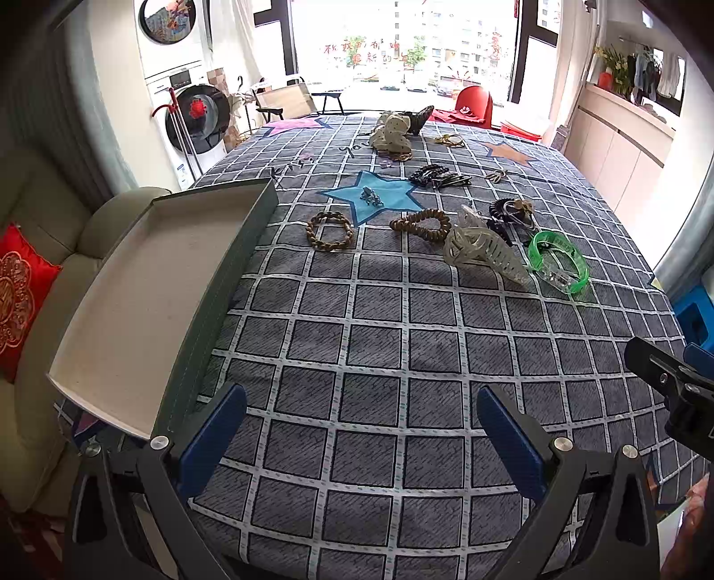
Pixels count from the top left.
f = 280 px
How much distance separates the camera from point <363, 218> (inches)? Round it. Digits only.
11

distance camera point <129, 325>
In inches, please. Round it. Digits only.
8

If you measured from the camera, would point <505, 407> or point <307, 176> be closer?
point <505, 407>

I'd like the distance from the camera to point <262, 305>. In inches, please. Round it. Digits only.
9

